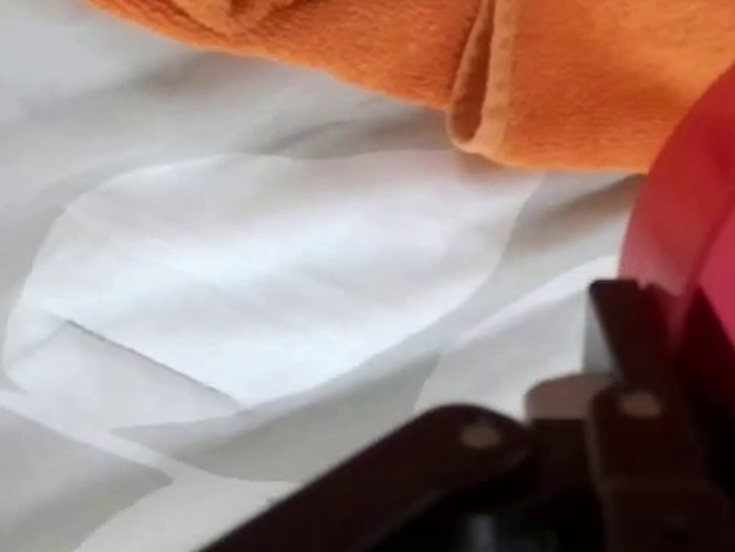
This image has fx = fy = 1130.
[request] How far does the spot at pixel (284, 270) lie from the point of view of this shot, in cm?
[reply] The depth is 33.5 centimetres.
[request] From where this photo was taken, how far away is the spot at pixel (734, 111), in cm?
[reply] 16.4 centimetres.
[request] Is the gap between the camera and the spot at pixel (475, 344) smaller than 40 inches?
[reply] Yes.
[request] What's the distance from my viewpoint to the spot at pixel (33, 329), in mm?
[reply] The depth is 319 millimetres.
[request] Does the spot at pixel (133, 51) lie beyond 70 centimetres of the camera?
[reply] No.
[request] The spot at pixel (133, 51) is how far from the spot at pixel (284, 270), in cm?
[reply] 7.6 centimetres or so.
